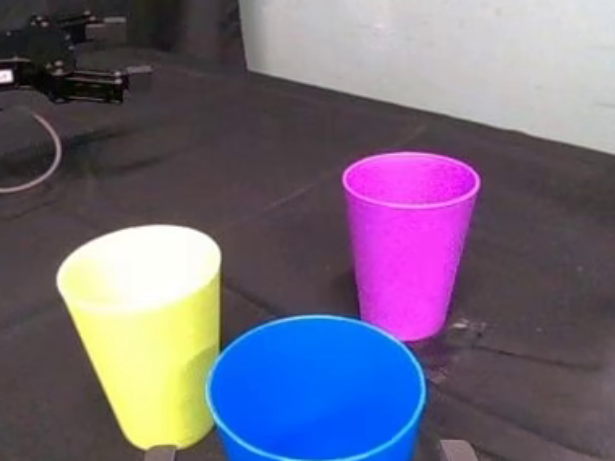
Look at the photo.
Estimate how far from the lens the surface at (419,0) is. Give it in cm. Tell me briefly.
The surface at (419,0) is at a depth of 91.4 centimeters.
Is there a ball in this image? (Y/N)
N
Do you see a blue cup anywhere? (Y/N)
Y
How far back from the lens is the surface at (334,44)? Give it in cm. Answer in a sentence.
The distance from the camera to the surface at (334,44) is 105.8 centimeters.
Locate the yellow-green cup with one point.
(144,332)
